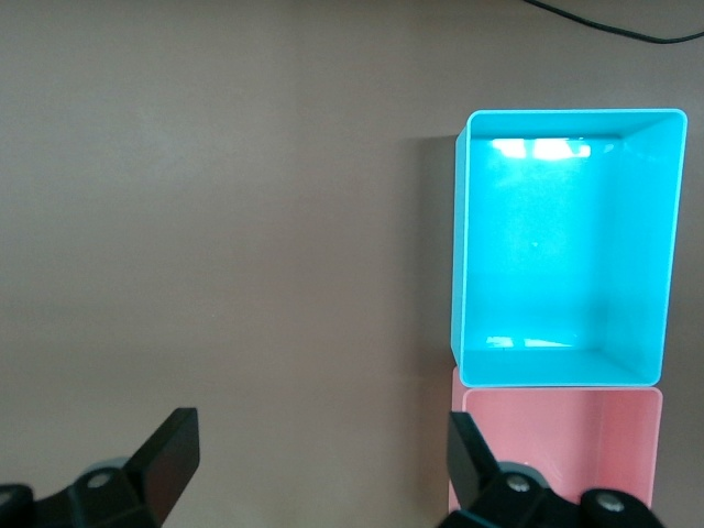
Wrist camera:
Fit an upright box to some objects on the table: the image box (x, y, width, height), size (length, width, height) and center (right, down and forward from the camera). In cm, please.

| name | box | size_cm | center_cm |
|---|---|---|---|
| blue plastic bin | [451, 109, 235, 278] | [32.6, 24.8, 9.2] | [25.0, -1.9, 53.5] |

